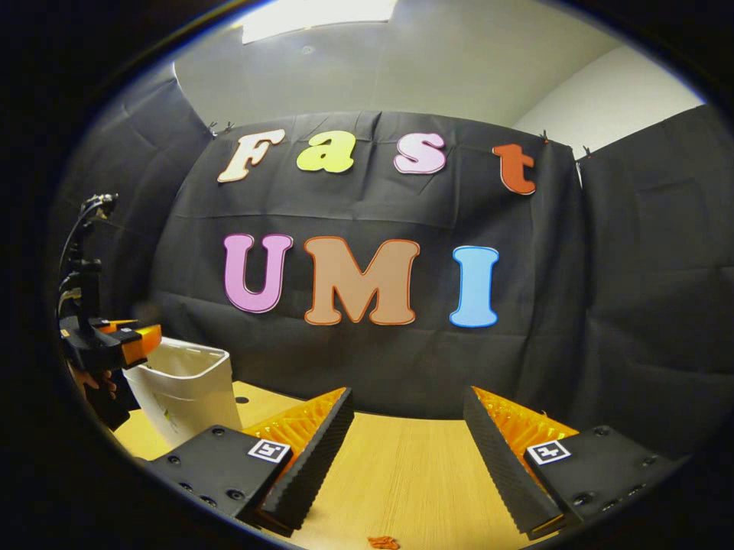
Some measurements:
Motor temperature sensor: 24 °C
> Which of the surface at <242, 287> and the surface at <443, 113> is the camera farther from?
surface at <443, 113>
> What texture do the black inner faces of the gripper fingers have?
Ridged
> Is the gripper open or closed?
It's open
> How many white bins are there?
There is one white bin.
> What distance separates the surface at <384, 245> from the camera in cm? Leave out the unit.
70.2
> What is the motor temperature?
24 °C
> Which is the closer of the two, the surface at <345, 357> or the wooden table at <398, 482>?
wooden table at <398, 482>
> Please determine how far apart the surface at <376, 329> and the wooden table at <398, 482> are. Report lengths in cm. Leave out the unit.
44.7
